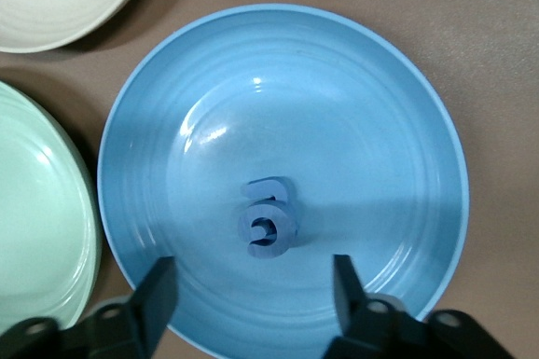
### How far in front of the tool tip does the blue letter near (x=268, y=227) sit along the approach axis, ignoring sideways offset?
0.035 meters forward.

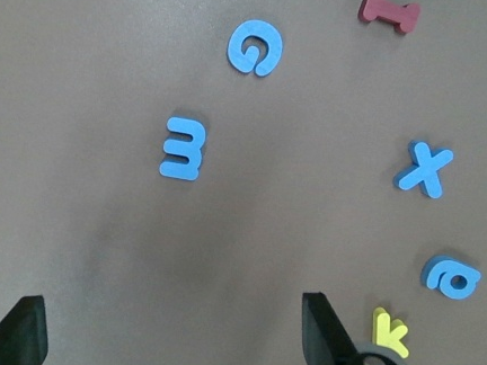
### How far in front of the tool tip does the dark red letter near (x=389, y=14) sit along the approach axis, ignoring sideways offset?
0.100 meters forward.

